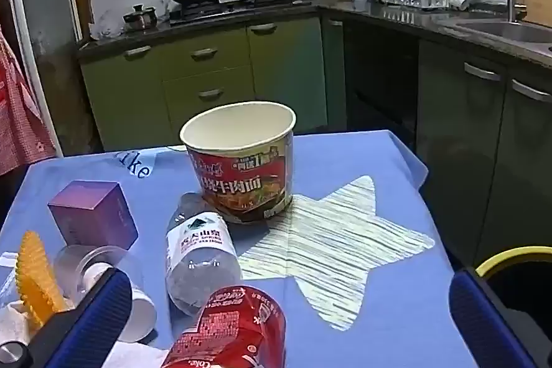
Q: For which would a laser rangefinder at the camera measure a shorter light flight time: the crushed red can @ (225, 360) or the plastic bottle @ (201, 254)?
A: the crushed red can
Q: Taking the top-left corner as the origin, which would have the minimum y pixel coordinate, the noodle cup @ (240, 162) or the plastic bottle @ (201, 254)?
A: the noodle cup
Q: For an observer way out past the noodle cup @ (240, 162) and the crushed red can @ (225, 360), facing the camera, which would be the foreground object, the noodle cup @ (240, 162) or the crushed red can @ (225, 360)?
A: the noodle cup
